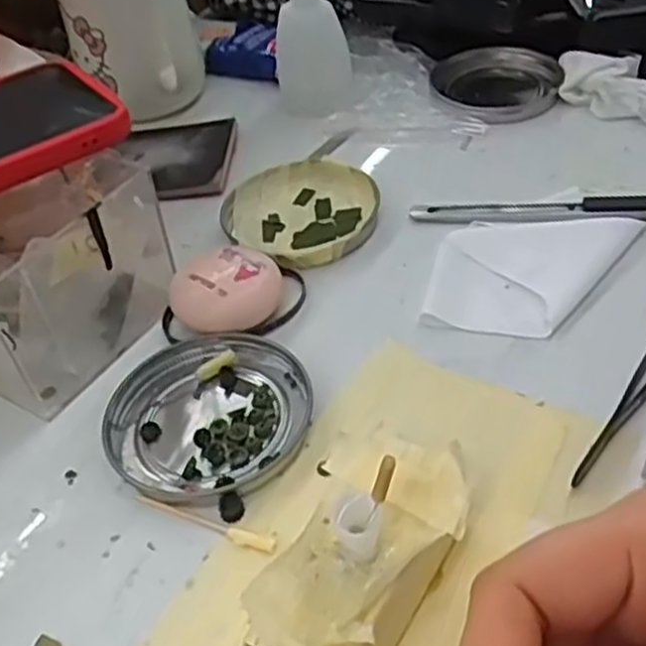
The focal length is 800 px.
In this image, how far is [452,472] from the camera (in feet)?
0.812

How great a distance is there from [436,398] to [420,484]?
2.74 inches

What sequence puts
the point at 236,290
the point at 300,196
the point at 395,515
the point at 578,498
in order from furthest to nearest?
the point at 300,196, the point at 236,290, the point at 578,498, the point at 395,515

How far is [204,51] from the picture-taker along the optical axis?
533 millimetres

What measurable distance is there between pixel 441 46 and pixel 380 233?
18.3 centimetres

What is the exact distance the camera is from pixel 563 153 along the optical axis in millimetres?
425

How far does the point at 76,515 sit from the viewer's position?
0.970ft

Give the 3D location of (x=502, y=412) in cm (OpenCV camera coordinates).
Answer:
(6.9, 3.4, 30.5)

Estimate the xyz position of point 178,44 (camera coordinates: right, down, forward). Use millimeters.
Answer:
(-82, -158, 451)

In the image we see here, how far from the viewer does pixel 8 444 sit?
32.6cm

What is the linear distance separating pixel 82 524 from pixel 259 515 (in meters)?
0.064

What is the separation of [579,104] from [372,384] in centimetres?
23.9

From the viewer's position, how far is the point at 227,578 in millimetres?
268

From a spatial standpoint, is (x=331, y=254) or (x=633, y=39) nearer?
(x=331, y=254)

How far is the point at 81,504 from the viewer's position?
0.981 feet

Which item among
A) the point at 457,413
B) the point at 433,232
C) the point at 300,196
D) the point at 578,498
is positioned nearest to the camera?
the point at 578,498

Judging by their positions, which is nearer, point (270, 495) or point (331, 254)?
point (270, 495)

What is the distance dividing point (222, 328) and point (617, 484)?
0.168 meters

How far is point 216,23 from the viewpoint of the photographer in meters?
0.556

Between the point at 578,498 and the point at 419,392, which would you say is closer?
the point at 578,498

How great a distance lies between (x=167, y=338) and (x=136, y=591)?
4.50 inches

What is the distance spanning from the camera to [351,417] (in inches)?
12.13

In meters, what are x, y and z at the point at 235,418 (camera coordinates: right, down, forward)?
(-0.034, 0.037, 0.315)
